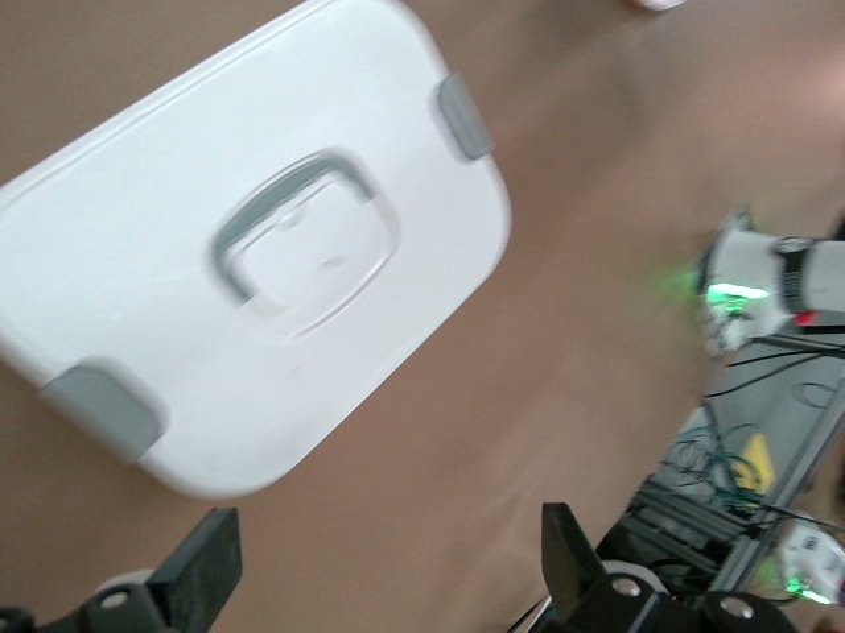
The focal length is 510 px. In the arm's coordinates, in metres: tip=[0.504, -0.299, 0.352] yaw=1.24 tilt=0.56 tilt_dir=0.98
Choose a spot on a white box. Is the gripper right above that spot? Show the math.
White box: pixel (250, 264)
Where the gripper would land: (247, 360)
Offset right in the image ≈ 0.008 m
Offset up in the image ≈ 0.063 m
Image right, in the arm's axes = (cos(yaw), sin(yaw)) = (cos(1.24), sin(1.24)) = (0.325, 0.946)
Image up, in the arm's axes = (-sin(yaw), cos(yaw)) = (-0.946, 0.325)
Move = offset right × image right + offset up × image up = 0.008 × (0.325, 0.946) + 0.063 × (-0.946, 0.325) = (-0.057, 0.028) m
Target = tip + move = (0.504, -0.299) + (-0.057, 0.028) = (0.447, -0.271) m
Distance to move = √((-0.057)² + 0.028²) = 0.064 m
Lined up (within 0.02 m)? 0.064 ≥ 0.02, so no
